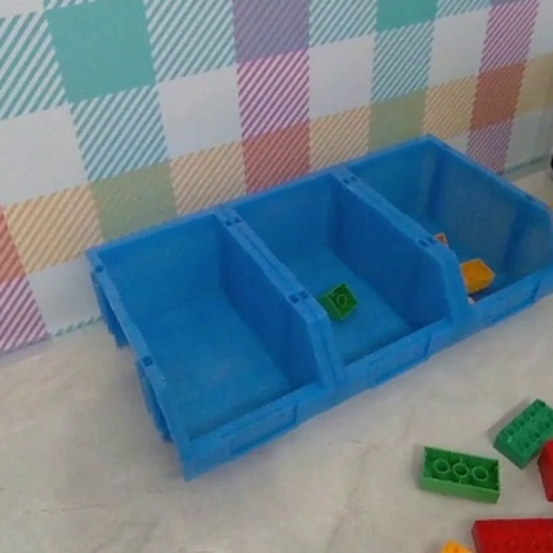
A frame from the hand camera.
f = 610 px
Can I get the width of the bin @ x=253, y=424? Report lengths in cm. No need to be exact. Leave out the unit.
25
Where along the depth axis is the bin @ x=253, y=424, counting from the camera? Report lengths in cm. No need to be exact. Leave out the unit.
52
